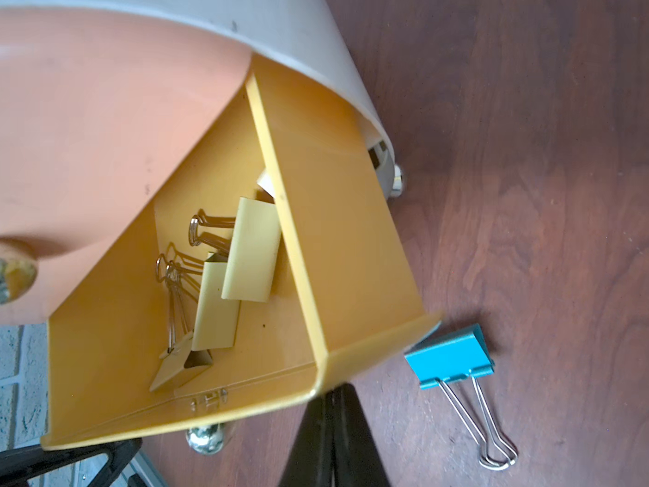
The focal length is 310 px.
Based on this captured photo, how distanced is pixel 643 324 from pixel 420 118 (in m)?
0.176

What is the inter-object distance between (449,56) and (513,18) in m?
0.043

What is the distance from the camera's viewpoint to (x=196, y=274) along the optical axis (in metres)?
0.229

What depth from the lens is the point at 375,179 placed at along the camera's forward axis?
0.402 ft

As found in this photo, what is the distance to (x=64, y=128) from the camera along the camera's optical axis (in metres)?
0.080

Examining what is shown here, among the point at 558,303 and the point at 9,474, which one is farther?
the point at 9,474

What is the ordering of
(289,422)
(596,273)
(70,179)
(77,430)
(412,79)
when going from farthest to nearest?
(289,422), (412,79), (77,430), (596,273), (70,179)

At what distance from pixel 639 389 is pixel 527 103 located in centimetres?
16.1

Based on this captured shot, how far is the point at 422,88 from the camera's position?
0.230m

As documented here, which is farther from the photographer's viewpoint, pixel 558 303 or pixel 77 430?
pixel 77 430

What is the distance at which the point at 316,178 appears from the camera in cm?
9.4

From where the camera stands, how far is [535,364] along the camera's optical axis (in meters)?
0.188

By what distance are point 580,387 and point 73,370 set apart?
0.309 metres

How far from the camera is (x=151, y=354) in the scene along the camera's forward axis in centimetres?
24.3

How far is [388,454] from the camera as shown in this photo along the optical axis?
0.248 meters

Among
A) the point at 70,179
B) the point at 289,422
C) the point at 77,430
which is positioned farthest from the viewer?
the point at 289,422

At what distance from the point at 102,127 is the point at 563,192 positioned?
0.222 meters

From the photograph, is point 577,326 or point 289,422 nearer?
point 577,326

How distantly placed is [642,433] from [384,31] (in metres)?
0.296

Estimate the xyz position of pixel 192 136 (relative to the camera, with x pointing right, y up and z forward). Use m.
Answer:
(-0.040, 0.030, 0.095)

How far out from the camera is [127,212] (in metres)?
0.117

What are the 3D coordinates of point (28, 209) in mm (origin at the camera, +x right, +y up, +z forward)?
(-93, 10, 101)

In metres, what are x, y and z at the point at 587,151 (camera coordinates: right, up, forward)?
(0.152, 0.050, 0.171)
